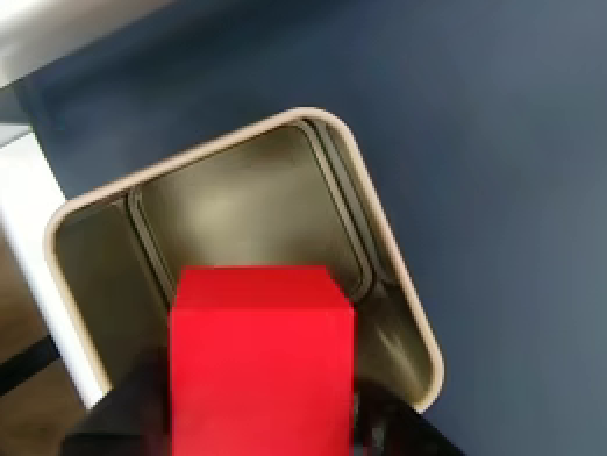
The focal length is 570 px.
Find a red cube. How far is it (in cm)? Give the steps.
Position in the image: (259, 336)
Endpoints: (170, 378), (352, 378)
Apparent size = 352 - 170 = 182 px
Real size: about 3.6 cm
Depth = focal length * real size / apparent size = 570 * 3.6 / 182 = 11.3 cm
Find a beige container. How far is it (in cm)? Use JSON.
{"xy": [280, 191], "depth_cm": 19.1}
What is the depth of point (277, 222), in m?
0.19
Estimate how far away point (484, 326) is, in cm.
20.6
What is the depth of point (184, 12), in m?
0.18
